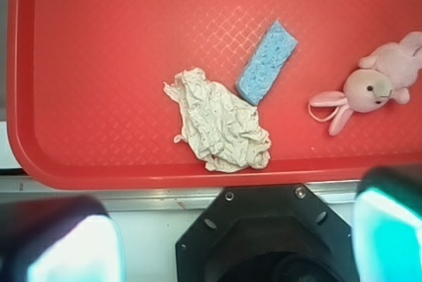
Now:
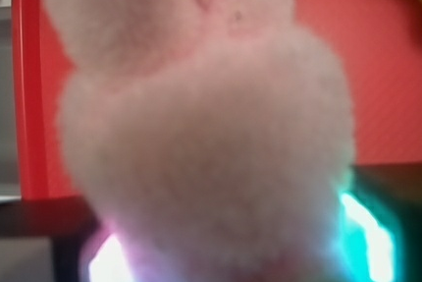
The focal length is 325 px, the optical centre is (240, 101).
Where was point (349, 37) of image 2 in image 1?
out of view
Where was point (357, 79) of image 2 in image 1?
out of view
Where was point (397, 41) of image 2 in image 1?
out of view
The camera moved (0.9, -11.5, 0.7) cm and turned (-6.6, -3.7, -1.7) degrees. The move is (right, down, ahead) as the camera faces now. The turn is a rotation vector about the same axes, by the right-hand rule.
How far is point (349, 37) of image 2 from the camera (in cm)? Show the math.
Match in image 1: out of view, so can't triangulate
Estimated depth ≈ 26.6 cm
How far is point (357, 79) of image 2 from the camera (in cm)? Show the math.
Match in image 1: out of view, so can't triangulate
Estimated depth ≈ 26.8 cm
